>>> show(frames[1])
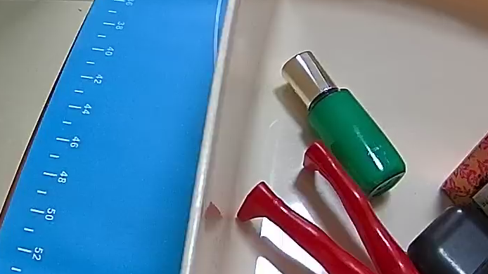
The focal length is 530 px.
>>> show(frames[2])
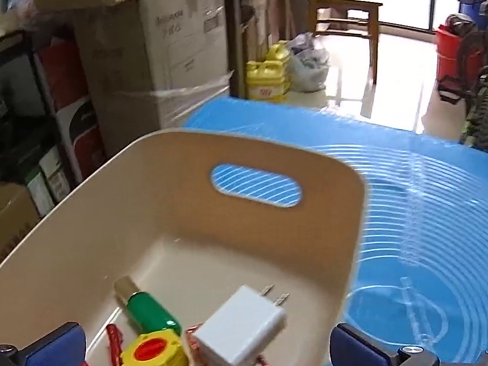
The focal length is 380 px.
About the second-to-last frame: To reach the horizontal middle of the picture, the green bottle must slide left.
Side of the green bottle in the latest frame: left.
